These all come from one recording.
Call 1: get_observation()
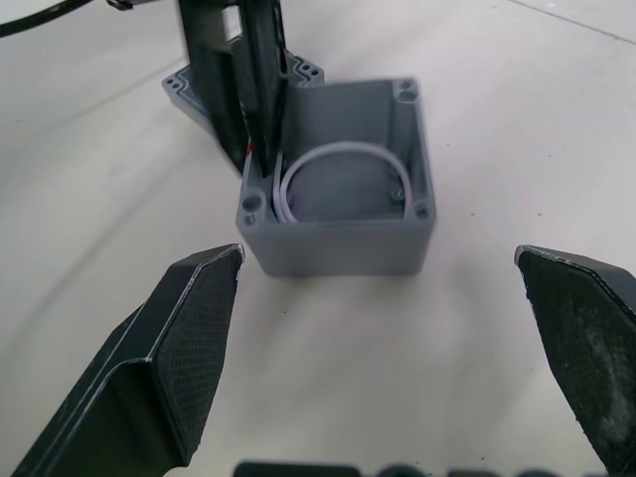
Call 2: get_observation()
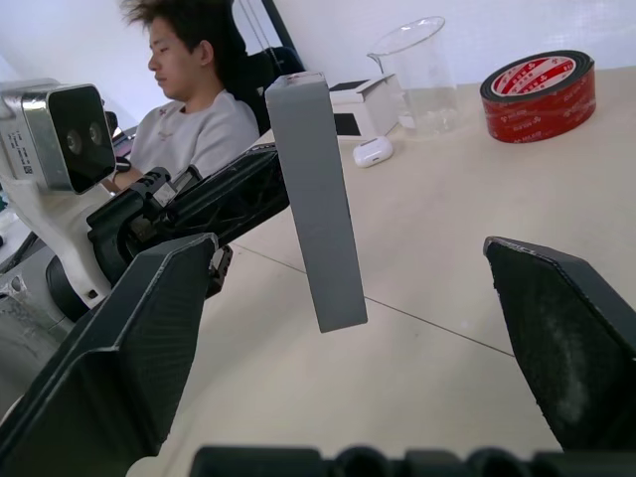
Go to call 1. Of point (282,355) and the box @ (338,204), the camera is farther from the box @ (338,204).
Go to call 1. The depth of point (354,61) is 9.5 inches.
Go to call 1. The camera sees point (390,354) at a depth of 5.7 inches.
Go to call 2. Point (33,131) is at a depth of 5.4 inches.
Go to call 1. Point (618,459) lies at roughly 2.6 inches from the camera.
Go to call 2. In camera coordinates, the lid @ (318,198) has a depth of 4.5 inches.
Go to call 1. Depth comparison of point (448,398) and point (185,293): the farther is point (448,398).
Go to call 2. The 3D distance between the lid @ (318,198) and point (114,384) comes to 2.8 inches.
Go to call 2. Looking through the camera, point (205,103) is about 41.0 inches away.
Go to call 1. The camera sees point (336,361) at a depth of 5.7 inches.
